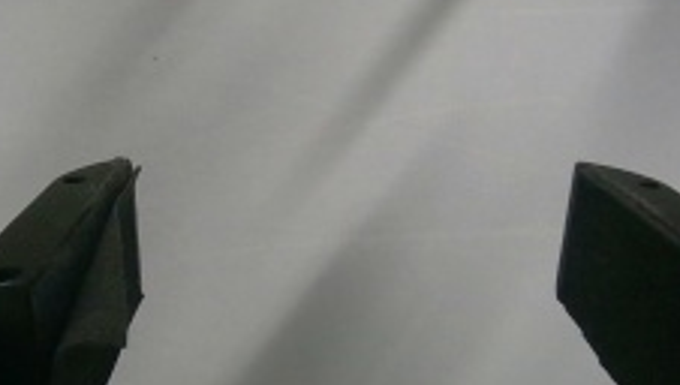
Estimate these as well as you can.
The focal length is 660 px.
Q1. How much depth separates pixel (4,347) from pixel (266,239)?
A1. 0.086 m

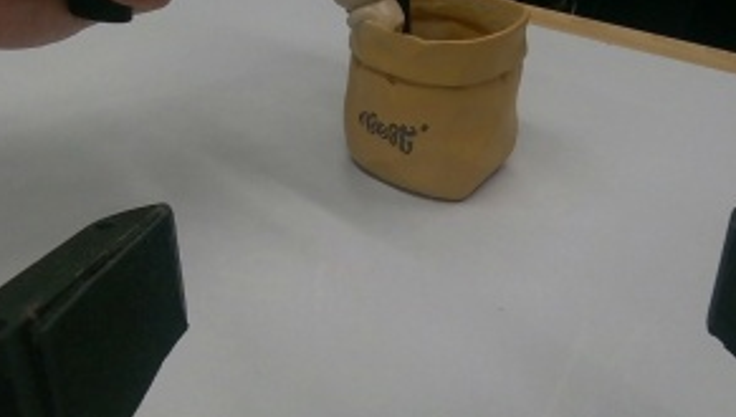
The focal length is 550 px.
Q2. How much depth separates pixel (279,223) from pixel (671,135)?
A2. 0.040 m

